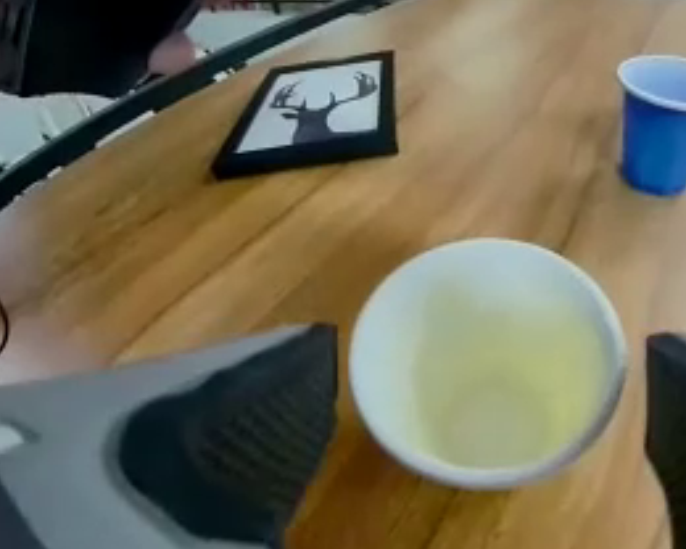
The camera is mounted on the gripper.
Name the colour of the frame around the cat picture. It's black, but the picture shows a deer.
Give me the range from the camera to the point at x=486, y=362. Approx. 5 in
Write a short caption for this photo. Gripper reaching around a cup of pale yellow liquid
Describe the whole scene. A gripper with dark, ridged fingertips is positioned on either side of a white-rimmed cup holding a pale yellow liquid on a wooden table. Behind it lie a black-framed picture of an antlered deer and, to the right, a blue cup with a white rim. Part of a dark object is visible beyond the table's dark edge at the upper left.
